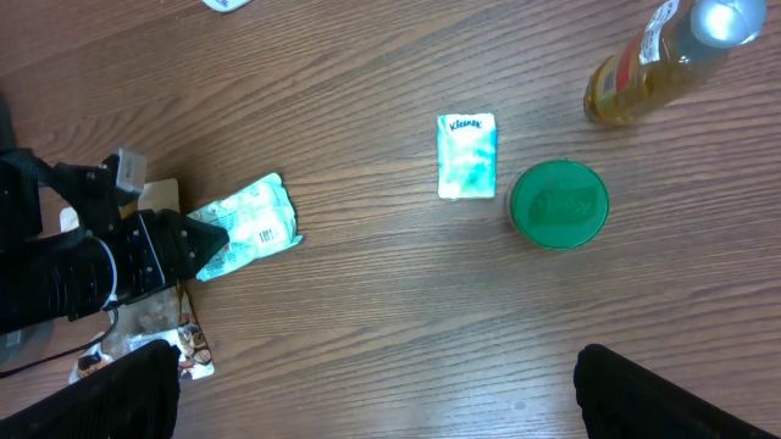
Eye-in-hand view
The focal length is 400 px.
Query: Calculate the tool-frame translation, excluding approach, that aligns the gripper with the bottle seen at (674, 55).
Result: Move 0.156 metres right and 0.063 metres up.
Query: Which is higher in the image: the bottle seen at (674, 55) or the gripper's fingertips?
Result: The bottle seen at (674, 55) is higher in the image.
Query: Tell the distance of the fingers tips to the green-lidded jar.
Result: Estimated at 0.230 metres.
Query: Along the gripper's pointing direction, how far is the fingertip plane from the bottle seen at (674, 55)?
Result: The bottle seen at (674, 55) is 0.161 metres ahead.
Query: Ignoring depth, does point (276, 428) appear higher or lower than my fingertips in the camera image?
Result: In the camera image, point (276, 428) appears lower than the fingertips.
